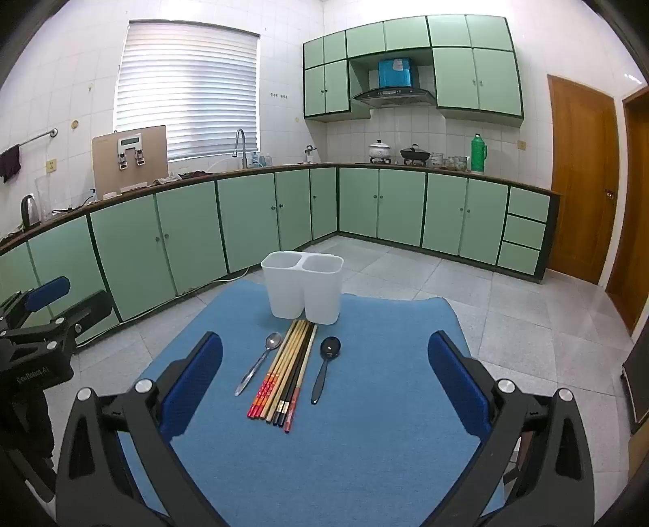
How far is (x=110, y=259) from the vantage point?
3.381 ft

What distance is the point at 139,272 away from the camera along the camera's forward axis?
1.202 metres

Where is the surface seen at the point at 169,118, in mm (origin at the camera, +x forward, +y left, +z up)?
(1497, 1283, 1206)

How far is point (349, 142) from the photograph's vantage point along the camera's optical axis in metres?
2.839

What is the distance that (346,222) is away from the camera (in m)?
2.665

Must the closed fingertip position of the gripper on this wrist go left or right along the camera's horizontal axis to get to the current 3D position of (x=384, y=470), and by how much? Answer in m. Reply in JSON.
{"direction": "right", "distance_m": 0.068}

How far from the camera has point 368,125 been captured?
260.4cm

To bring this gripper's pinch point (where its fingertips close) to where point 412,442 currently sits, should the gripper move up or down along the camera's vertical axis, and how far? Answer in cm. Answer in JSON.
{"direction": "down", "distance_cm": 18.8}

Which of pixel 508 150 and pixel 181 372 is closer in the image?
pixel 181 372

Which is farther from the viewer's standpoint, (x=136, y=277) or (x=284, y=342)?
(x=136, y=277)

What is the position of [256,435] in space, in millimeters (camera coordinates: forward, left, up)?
(261, 90, -222)

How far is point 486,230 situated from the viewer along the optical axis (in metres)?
1.752

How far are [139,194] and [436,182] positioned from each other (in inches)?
86.28

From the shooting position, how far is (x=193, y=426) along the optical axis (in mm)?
259

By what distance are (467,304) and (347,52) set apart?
267.4 centimetres

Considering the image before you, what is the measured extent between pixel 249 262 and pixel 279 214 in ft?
1.508

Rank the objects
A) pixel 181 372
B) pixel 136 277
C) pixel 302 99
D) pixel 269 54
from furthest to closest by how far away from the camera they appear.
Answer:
pixel 302 99, pixel 269 54, pixel 136 277, pixel 181 372

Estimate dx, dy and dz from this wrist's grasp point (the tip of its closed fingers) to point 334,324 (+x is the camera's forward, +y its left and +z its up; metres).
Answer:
(0.356, -0.017, -0.082)

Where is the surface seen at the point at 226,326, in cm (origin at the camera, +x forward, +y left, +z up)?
(47.8, 20.5, -12.8)

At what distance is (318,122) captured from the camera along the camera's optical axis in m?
2.819

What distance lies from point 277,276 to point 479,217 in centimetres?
193.1

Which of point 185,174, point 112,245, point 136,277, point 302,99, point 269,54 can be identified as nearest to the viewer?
point 112,245

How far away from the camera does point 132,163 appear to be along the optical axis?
114.8 cm

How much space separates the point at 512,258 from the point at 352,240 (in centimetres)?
160.9

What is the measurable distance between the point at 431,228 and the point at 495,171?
965 millimetres

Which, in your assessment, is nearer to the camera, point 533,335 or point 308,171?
point 533,335

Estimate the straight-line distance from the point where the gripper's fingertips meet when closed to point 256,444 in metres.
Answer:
0.242
